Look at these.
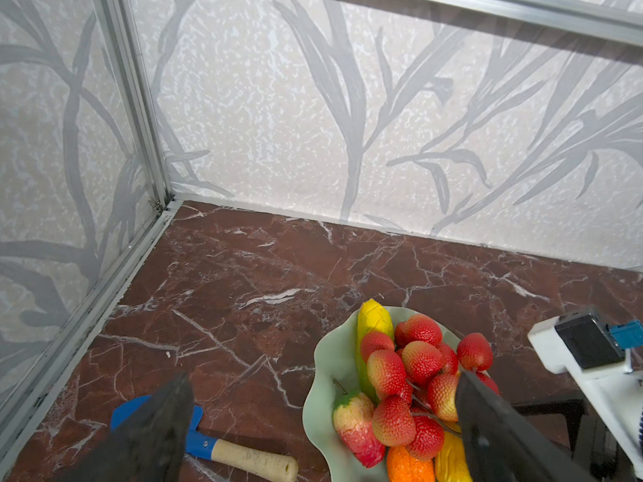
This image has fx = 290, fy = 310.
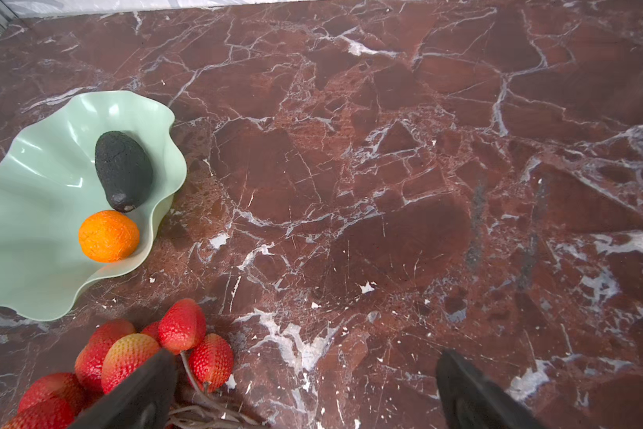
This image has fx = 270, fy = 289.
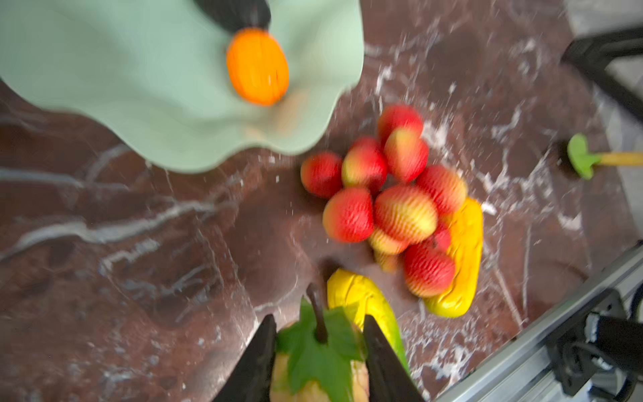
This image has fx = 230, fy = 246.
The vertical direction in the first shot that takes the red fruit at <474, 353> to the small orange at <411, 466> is down.
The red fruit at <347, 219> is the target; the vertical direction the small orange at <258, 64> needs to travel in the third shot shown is down.
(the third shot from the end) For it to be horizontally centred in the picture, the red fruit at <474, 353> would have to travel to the left.
